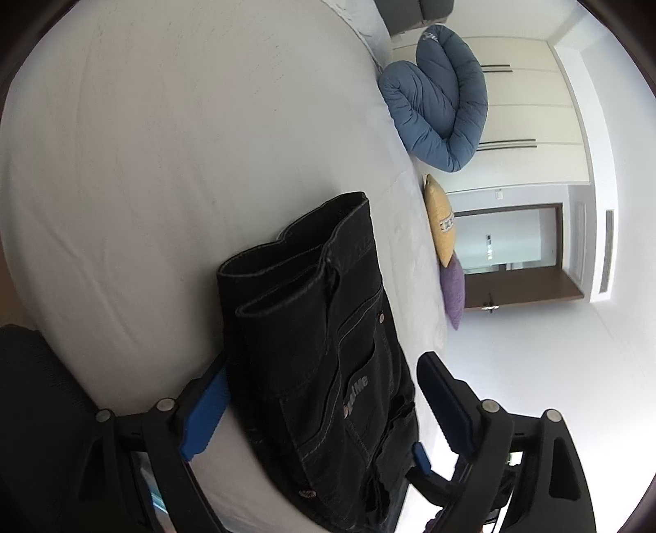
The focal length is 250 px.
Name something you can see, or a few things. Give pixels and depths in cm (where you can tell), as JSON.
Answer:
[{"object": "rolled quilt", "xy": [439, 103], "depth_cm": 69.0}, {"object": "folded pants", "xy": [328, 369]}, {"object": "bed", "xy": [164, 164], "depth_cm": 9.1}]

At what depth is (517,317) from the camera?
2.052m

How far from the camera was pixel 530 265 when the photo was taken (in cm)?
262.9

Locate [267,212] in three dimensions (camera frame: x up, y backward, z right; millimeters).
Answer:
(43, -153, -37)

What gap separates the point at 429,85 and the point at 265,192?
0.922 metres

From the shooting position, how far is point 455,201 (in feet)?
8.500

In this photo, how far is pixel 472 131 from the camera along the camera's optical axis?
70.5 centimetres

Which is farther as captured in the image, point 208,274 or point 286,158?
point 286,158

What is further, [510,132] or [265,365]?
[510,132]

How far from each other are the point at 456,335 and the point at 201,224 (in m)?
2.608

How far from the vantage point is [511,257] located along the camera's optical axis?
2.729 meters

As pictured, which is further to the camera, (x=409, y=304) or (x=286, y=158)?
(x=409, y=304)

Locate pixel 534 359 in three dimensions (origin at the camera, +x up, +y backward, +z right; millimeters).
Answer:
(-696, -1570, 1846)

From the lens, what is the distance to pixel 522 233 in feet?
8.174

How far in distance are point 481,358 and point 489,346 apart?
174mm

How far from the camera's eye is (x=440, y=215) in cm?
106.8

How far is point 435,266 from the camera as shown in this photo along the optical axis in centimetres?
101.1

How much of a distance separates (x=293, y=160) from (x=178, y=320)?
0.471 feet
